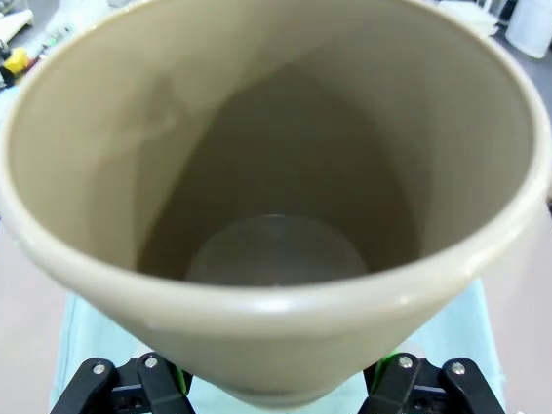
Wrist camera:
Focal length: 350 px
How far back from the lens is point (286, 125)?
around 12.8 cm
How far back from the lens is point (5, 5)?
around 205.2 cm
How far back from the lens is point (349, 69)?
around 10.7 cm
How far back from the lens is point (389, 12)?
around 8.9 cm
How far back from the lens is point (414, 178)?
around 10.6 cm
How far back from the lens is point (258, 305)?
around 4.2 cm
